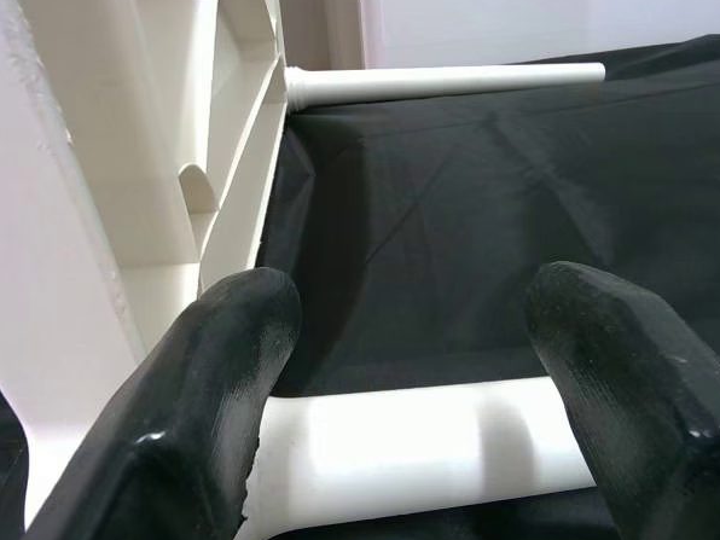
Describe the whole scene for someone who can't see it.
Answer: Two dark gripper fingers reach in from the bottom, on either side of a thick white cylindrical piece. A white ribbed panel stands on the left, with a thin white rod extending from it farther back. The surface behind is covered in creased black material, with a pale wall beyond.
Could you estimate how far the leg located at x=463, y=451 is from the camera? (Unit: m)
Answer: About 0.138 m.
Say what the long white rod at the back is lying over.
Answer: The long white rod at the back is over a black sheet-like surface.
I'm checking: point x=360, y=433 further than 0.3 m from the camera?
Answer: No.
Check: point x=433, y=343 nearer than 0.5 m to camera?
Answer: Yes.
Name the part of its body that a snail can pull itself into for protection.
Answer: A snail can pull itself into its shell.
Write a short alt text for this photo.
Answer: Black gripper fingers around a white cylindrical bar
